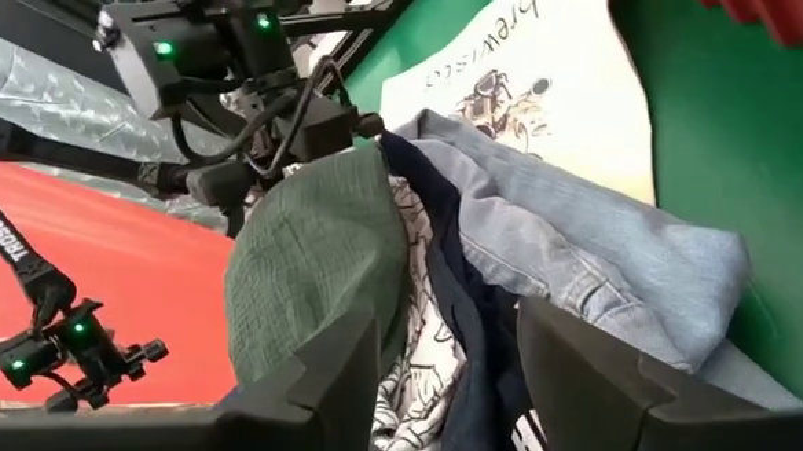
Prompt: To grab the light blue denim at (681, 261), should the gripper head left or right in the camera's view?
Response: right

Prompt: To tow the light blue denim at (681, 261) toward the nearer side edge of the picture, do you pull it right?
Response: yes

